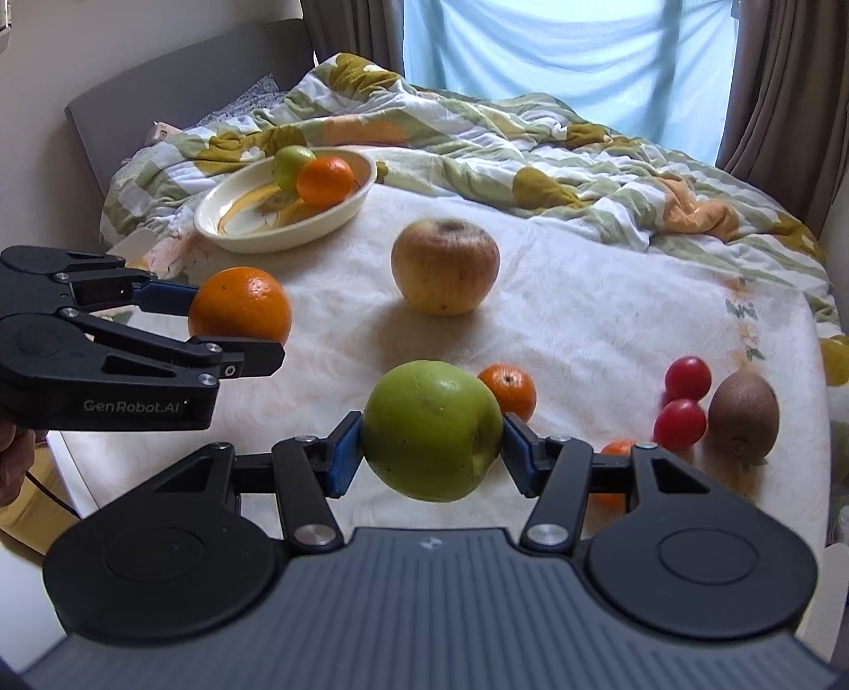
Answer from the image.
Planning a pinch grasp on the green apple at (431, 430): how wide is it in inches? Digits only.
1.7
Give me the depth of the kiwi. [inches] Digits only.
6.5
